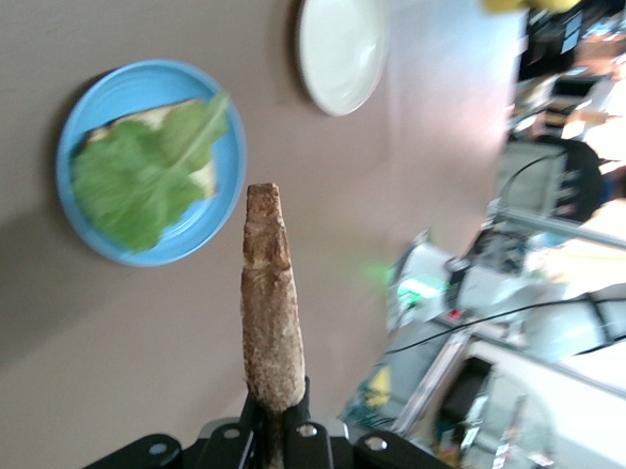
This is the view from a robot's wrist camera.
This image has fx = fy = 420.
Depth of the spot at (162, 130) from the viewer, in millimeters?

About 396 mm from the camera.

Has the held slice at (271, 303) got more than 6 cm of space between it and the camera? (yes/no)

yes

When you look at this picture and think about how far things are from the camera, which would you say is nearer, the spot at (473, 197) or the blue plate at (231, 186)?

The blue plate at (231, 186) is closer.

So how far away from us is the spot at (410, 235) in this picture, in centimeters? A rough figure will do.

I'd estimate 104 cm.

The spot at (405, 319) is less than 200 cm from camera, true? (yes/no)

yes

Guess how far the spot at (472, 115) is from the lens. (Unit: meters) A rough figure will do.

1.17 m or so.

